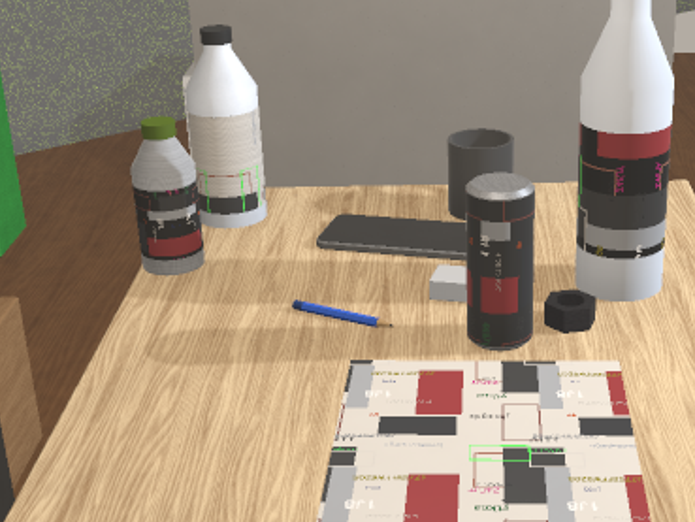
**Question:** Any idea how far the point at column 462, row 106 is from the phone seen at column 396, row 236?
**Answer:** 356 millimetres

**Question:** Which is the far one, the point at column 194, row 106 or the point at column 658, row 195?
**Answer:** the point at column 194, row 106

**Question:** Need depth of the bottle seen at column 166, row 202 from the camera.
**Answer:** 1122 millimetres

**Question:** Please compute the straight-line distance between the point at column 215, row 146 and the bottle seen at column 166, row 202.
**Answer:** 116 millimetres

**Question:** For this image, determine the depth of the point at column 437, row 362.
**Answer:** 970 millimetres

